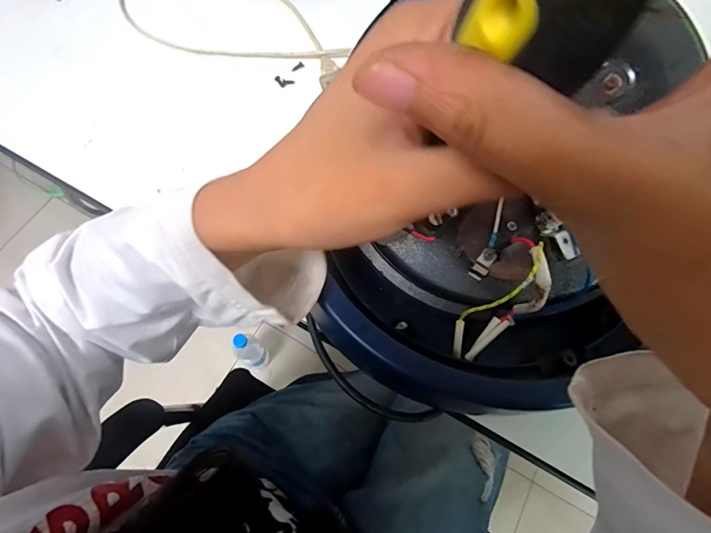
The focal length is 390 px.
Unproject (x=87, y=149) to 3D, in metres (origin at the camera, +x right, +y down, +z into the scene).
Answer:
(-0.271, -0.118, 0.385)

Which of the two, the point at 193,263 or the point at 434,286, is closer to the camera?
the point at 193,263

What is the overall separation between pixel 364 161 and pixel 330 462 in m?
0.426

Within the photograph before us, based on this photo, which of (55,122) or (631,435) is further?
(55,122)

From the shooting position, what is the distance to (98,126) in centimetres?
40.2

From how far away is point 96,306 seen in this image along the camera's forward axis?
0.217 m

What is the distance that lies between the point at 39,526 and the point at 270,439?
0.261 metres

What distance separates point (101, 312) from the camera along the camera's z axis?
0.218 metres

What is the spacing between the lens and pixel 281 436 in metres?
0.443

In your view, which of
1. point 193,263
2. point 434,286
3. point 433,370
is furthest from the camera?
point 434,286

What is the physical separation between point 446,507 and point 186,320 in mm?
330

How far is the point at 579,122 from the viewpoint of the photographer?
7.5cm

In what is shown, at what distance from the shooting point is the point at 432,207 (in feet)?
0.377

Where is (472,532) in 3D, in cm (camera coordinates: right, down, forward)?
(12.2, 27.9, 40.9)

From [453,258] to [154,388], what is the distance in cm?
71.0

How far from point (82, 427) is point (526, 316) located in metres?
0.323

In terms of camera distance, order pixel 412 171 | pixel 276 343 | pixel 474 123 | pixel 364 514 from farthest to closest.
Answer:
pixel 276 343
pixel 364 514
pixel 412 171
pixel 474 123

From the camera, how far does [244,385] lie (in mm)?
608

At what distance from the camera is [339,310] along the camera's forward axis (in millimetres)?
253

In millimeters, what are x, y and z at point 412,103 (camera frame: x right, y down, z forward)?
(11, -33, 81)

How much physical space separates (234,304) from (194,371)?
687 mm

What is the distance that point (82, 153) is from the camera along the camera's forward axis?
38.4 cm

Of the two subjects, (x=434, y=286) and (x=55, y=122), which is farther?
(x=55, y=122)
